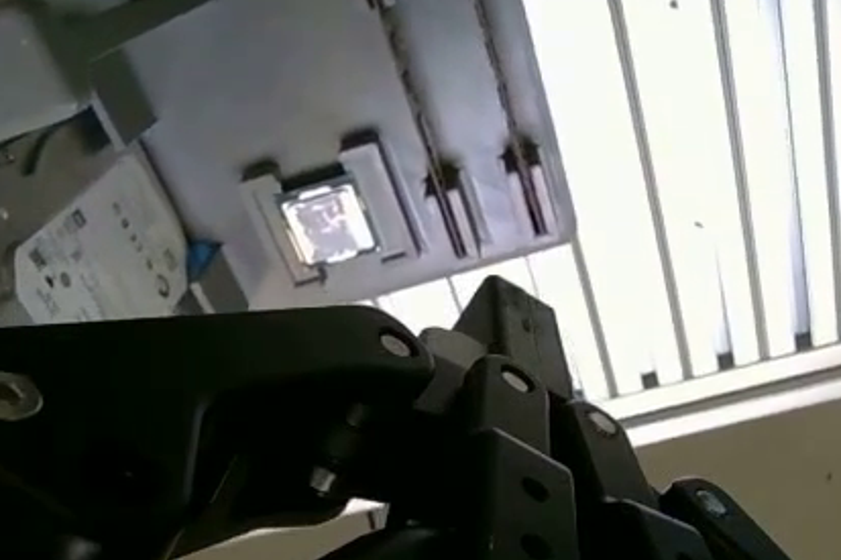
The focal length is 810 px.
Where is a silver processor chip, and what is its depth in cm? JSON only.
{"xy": [328, 229], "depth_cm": 35.6}
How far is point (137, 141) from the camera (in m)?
0.342
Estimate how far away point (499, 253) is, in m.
0.374
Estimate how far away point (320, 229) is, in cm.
35.6
